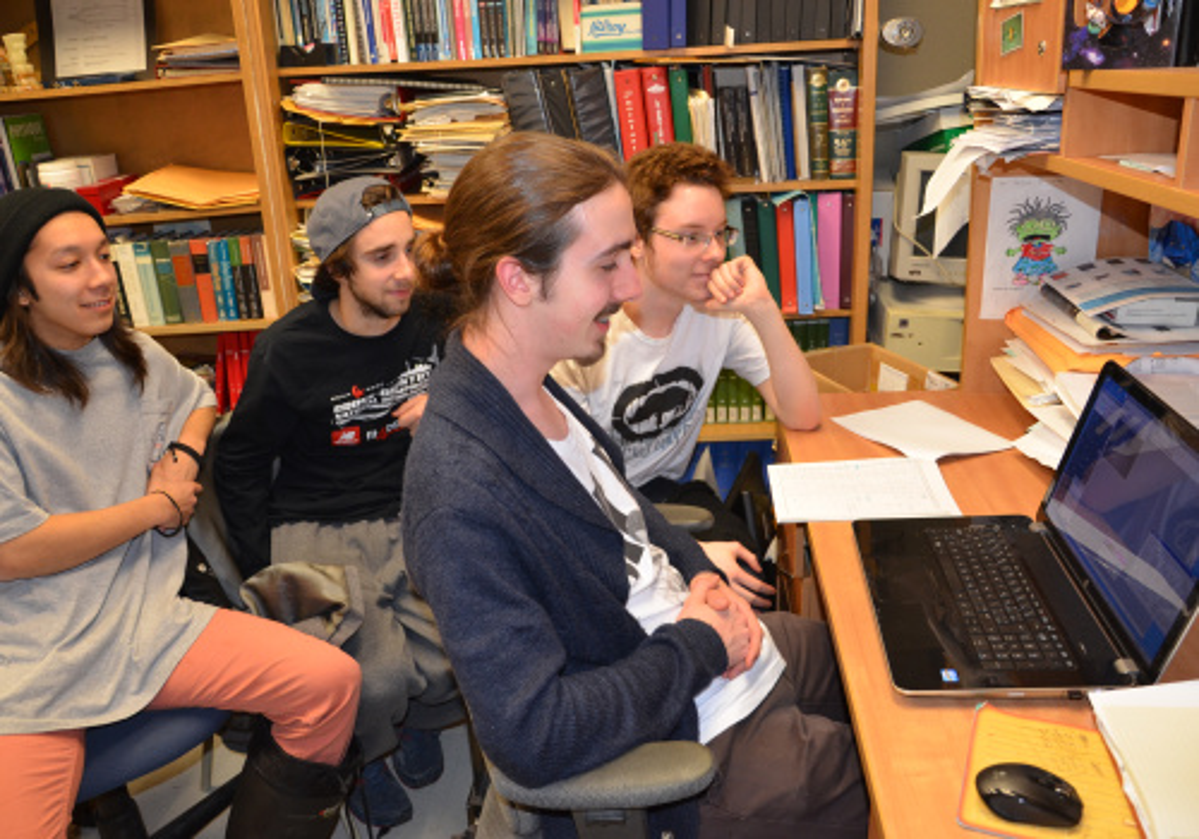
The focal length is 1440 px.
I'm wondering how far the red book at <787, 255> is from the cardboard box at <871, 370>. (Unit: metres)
That's roughly 0.35 metres.
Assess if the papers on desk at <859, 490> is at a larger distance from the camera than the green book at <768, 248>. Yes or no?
No
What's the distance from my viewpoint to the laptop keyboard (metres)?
Approximately 1.92 metres.
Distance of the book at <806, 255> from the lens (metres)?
Close to 3.10 metres.
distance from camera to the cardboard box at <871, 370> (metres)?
2.93 metres.
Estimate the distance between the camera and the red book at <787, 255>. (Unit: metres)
3.11 metres, roughly.
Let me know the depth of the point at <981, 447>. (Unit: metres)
Looks like 2.31 metres.
